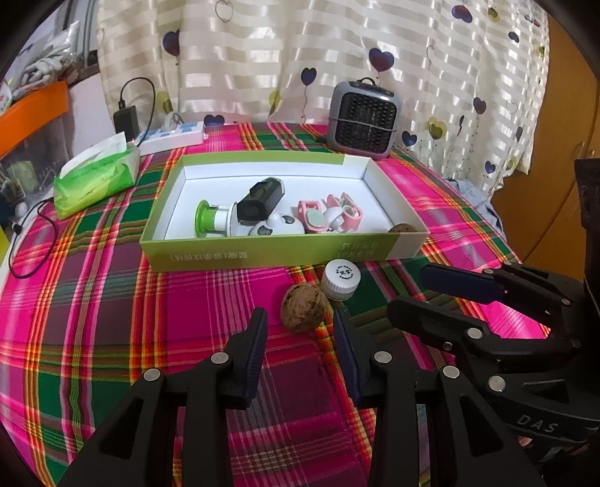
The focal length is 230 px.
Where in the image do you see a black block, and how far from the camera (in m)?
[260,198], 0.189 m

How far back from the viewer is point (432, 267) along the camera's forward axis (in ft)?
0.427

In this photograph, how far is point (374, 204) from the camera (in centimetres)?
26.4

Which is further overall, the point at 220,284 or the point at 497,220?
the point at 497,220

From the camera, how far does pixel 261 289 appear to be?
16.8 cm

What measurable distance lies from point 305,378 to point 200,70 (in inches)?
19.77

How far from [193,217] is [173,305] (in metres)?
0.098

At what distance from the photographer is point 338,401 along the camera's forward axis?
0.388ft

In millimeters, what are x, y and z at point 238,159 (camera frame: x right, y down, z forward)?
(-73, -112, 250)

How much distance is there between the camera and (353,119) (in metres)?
0.322

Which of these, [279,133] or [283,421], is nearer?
[283,421]

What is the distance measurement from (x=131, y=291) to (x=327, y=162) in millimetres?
258

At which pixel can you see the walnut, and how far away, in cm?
[304, 306], 13.4 cm

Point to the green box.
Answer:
[263,255]

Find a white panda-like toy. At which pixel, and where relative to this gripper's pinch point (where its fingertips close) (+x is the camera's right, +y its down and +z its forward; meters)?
(279, 224), offset (-0.016, -0.058, 0.054)

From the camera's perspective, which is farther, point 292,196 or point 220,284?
point 292,196

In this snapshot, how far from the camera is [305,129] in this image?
45.6 centimetres

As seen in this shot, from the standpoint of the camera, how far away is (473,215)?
1.006 feet

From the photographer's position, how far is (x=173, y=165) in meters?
0.284

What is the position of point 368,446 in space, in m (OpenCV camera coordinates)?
(0.041, 0.115, 0.098)

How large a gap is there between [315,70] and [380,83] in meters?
0.182

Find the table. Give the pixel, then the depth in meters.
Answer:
[113,337], 0.118 meters
